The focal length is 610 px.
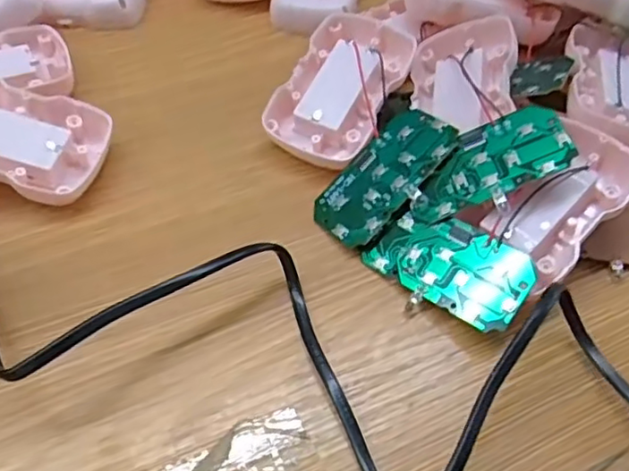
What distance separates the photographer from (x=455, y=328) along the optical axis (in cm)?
25.7

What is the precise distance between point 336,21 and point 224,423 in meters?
0.220

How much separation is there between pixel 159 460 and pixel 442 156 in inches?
6.83

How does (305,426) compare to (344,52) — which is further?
(344,52)

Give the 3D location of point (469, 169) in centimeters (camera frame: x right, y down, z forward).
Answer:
(7.0, -3.0, 27.5)

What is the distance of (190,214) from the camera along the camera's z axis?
0.961 ft

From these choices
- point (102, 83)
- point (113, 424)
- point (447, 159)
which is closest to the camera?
point (113, 424)

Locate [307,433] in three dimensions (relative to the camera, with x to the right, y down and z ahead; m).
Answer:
(-0.003, 0.073, 0.227)

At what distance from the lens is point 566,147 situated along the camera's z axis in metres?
0.262

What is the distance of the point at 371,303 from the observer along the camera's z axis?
265 millimetres

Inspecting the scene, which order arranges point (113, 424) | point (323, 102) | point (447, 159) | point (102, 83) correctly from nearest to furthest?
point (113, 424) < point (447, 159) < point (323, 102) < point (102, 83)

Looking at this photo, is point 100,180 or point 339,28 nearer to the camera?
point 100,180

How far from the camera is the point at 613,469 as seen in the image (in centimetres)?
22.4

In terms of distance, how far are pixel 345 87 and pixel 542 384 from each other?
0.557 ft

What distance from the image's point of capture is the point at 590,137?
0.286 m

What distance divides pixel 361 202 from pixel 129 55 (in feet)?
0.594

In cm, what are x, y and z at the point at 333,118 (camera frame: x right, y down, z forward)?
(0.9, -5.8, 30.6)

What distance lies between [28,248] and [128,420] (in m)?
0.095

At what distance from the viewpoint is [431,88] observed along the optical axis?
12.79 inches

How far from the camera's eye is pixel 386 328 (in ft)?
0.846

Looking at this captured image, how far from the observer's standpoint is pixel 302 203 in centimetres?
29.6

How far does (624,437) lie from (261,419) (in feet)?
0.449

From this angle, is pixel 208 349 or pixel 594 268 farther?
pixel 594 268
